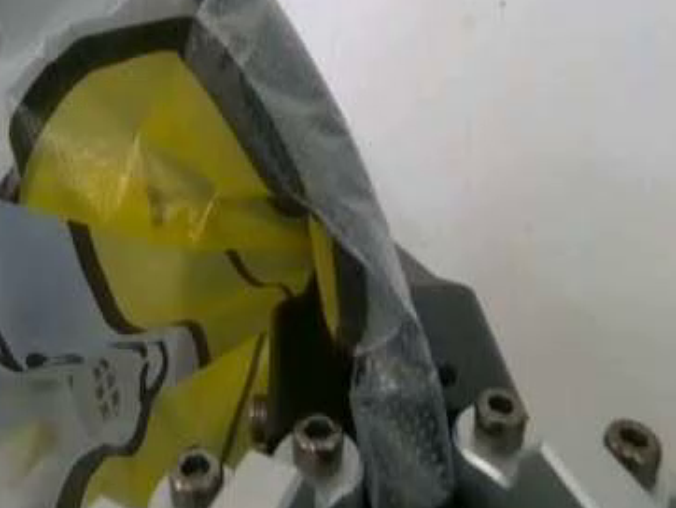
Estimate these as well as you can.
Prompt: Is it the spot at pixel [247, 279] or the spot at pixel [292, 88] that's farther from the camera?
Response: The spot at pixel [247, 279]

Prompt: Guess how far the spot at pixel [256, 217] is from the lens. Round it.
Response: 13 cm

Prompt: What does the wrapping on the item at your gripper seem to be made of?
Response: It seems to be made of thin, clear plastic.

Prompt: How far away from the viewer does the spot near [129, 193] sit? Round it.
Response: 13 cm

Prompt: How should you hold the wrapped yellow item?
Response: Grip it gently but firmly, without tearing it.

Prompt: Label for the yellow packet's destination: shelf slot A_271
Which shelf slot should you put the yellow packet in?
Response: You should put it in shelf slot A_271.

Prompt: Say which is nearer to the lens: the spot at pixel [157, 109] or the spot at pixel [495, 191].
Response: The spot at pixel [157, 109]

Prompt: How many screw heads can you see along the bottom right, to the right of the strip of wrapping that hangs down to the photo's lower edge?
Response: There are two screw heads there.

